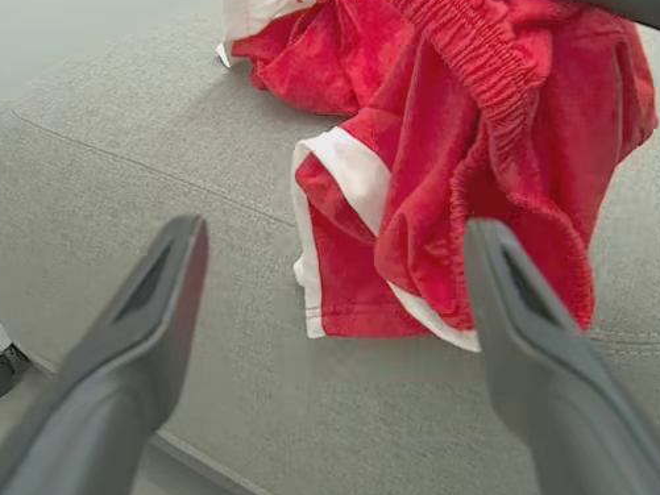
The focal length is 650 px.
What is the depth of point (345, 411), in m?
0.389
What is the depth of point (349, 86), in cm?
41.5
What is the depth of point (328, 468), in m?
0.422
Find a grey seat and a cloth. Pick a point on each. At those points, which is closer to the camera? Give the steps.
Grey seat: at (343, 425), depth ≈ 39.5 cm
Cloth: at (482, 77), depth ≈ 23.2 cm
Comparison: 23.2 < 39.5
Closer: cloth
